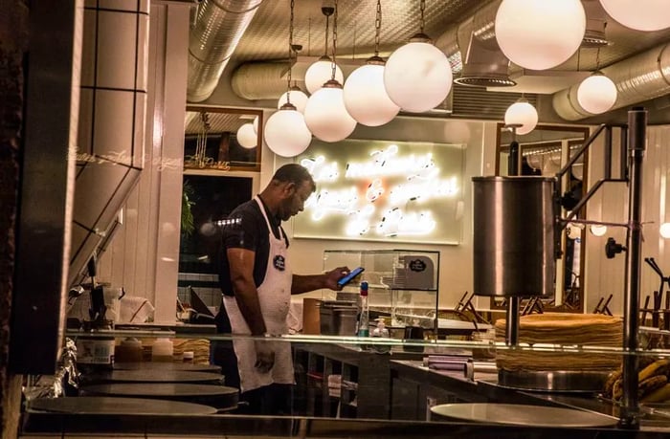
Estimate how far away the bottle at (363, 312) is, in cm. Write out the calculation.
Opposite edges: (362, 281), (362, 336)
Actual size ≈ 22.6 cm
Apparent size = 336 − 281 = 55 px
Focal length ≈ 1030 px
Depth = focal length × actual size / apparent size = 1030 × 22.6 / 55 = 423.2 cm
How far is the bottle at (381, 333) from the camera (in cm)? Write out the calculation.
Opposite edges: (378, 318), (383, 354)
Actual size ≈ 17.0 cm
Apparent size = √((383 − 378)² + (354 − 318)²) = 36 px
Depth = focal length × actual size / apparent size = 1030 × 17.0 / 36 = 486.4 cm
